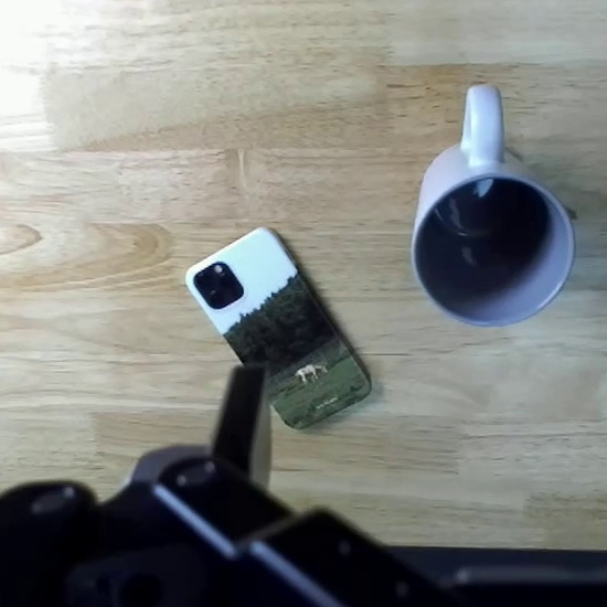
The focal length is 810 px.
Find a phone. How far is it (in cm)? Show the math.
Location: (280, 327)
Edge pixels: (224, 247), (338, 411)
Size in the image = sqrt((338 - 224)^2 + (411 - 247)^2) = 200 px
Physical size: about 14.8 cm
Depth = focal length * physical size / size in the image = 810 * 14.8 / 200 = 59.9 cm
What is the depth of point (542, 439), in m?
0.609
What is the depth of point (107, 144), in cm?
54.5
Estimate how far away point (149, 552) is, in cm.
11.1
